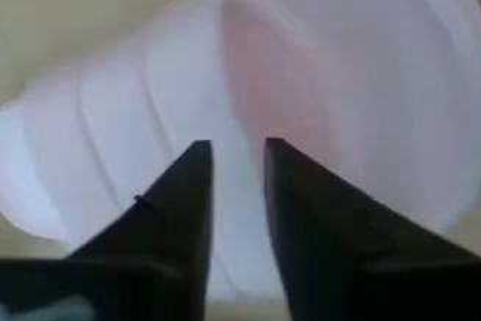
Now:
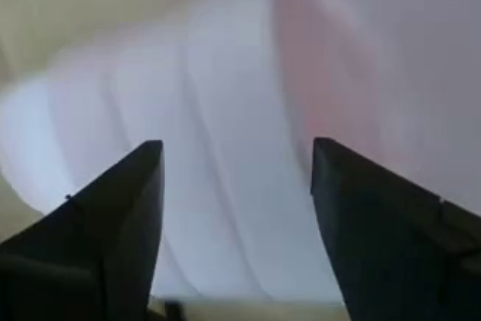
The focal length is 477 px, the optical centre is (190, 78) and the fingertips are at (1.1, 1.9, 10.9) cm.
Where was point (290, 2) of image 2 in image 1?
[239, 18]
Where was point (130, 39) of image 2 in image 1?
[99, 60]
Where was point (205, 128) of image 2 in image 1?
[167, 137]
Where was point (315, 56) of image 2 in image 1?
[270, 68]
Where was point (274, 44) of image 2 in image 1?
[226, 57]
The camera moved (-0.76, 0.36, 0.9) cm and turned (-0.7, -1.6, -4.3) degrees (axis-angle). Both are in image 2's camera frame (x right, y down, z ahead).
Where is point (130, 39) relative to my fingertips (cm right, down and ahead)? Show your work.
Same point in image 1: (99, 60)
Lens distortion: small
With the camera's turn undone = (99, 60) rotated by (0.7, 1.6, 4.3) degrees = (114, 48)
Shift in x = 114 - 130 = -16 px
Pixels from centre = 114 - 190 = -76 px
Depth = (focal length * move right - pixels from centre * move ahead) / shift = (477 * (-0.76) - (-76) * 0.9) / (-16) = (-362.52 - (-68.4)) / (-16) = -294.12 / (-16) = 18.4 cm
Right of the camera = (x - centre x) * depth / focal length = (130 - 190) * 18.4 / 477 = -2.3 cm
Down from the camera = (y - centre y) * depth / focal length = (39 - 78) * 18.4 / 477 = -1.5 cm
Offset = (right, down, depth) - fingertips = (-2.3, -1.5, 18.4) - (1.1, 1.9, 10.9) = (-3.4, -3.4, 7.5) cm
Is that point where the fingertips would close? no
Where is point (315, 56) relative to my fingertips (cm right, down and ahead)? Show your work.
Same point in image 1: (270, 68)
Lens distortion: small
With the camera's turn undone = (270, 68) rotated by (0.7, 1.6, 4.3) degrees = (285, 69)
Shift in x = 285 - 315 = -30 px
Pixels from centre = 285 - 190 = 95 px
Depth = (focal length * move right - pixels from centre * move ahead) / shift = (477 * (-0.76) - 95 * 0.9) / (-30) = (-362.52 - 85.5) / (-30) = -448.02 / (-30) = 14.9 cm
Right of the camera = (x - centre x) * depth / focal length = (315 - 190) * 14.9 / 477 = 3.9 cm
Down from the camera = (y - centre y) * depth / focal length = (56 - 78) * 14.9 / 477 = -0.7 cm
Offset = (right, down, depth) - fingertips = (3.9, -0.7, 14.9) - (1.1, 1.9, 10.9) = (2.8, -2.6, 4.0) cm
Is that point where the fingertips would close? no
